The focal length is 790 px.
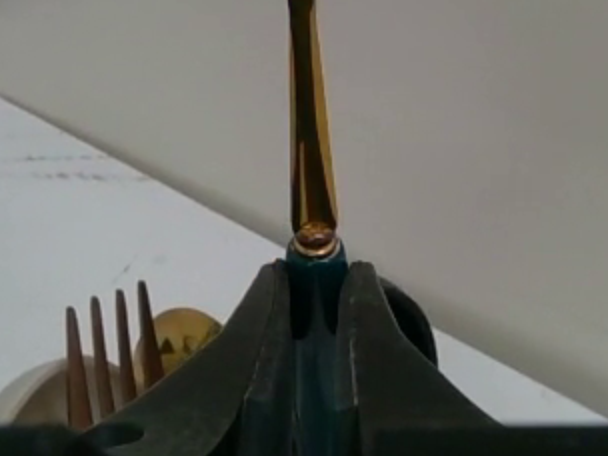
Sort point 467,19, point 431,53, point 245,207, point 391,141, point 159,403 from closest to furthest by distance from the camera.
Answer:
point 159,403 < point 467,19 < point 431,53 < point 391,141 < point 245,207

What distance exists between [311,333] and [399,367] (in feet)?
0.086

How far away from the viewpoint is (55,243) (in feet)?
1.491

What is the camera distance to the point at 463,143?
32.5 cm

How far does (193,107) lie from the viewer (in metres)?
0.427

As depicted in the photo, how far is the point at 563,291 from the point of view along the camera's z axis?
13.51 inches

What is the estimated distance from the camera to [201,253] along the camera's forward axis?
0.445m

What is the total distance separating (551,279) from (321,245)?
0.234 meters

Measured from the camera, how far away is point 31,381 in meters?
0.191

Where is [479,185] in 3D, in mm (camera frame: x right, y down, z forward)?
(75, -18, 335)

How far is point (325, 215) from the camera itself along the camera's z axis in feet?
0.438

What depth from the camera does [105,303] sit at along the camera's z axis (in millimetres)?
421

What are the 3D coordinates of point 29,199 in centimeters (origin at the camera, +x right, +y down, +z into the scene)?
(-16.4, -1.8, 48.2)

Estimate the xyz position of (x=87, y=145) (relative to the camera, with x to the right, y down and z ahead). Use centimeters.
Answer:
(-13.9, -5.4, 51.7)

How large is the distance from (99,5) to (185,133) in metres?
0.082

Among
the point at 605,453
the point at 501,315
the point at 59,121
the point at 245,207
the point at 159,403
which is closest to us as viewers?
the point at 605,453

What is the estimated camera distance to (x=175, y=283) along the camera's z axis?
0.429 meters

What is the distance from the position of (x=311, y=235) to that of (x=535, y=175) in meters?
0.201

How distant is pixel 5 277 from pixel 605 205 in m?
0.311

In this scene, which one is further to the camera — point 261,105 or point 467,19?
point 261,105

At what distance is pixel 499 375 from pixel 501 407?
17mm

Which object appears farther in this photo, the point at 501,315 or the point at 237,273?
the point at 237,273

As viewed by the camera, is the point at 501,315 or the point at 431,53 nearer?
the point at 431,53
